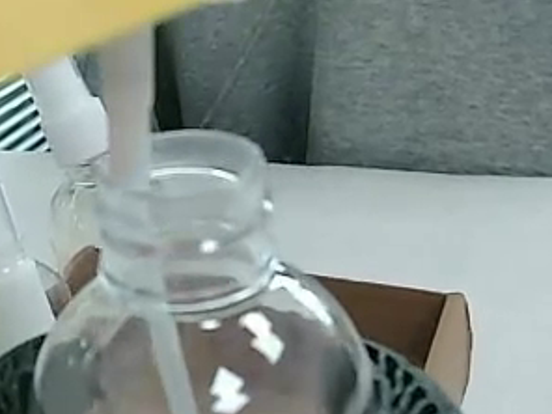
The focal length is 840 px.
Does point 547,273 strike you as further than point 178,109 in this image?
No

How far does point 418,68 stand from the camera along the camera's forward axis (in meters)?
0.465

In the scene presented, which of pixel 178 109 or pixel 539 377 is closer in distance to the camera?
pixel 539 377

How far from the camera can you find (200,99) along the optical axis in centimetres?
54.6

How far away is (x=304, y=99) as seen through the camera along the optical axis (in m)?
0.513

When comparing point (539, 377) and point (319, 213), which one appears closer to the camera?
point (539, 377)

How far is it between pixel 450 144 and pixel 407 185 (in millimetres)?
36

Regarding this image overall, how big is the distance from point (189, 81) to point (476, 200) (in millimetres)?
209

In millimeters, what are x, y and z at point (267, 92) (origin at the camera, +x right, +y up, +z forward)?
(-5, 71, 523)

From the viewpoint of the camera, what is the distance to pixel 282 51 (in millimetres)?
507

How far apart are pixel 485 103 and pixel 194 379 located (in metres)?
0.388

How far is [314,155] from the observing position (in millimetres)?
510

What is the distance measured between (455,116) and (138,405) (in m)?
0.390

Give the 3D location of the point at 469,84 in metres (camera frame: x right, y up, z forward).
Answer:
(0.103, 0.065, 0.461)

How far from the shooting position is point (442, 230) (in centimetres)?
41.2

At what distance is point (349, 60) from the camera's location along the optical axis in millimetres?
479

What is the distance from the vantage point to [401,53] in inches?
18.32
